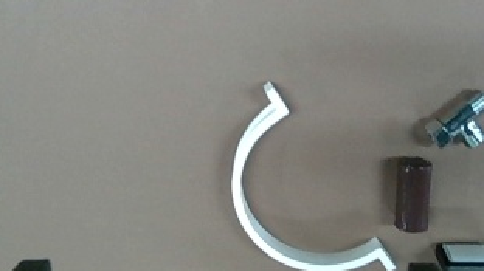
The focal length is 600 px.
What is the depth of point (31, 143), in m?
0.53
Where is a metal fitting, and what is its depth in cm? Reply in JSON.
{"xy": [453, 124], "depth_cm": 51.2}
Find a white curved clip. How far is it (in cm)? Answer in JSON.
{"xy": [304, 260], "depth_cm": 53.3}
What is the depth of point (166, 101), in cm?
52.6
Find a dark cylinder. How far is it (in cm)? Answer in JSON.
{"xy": [411, 168], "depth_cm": 51.8}
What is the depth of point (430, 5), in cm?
51.6
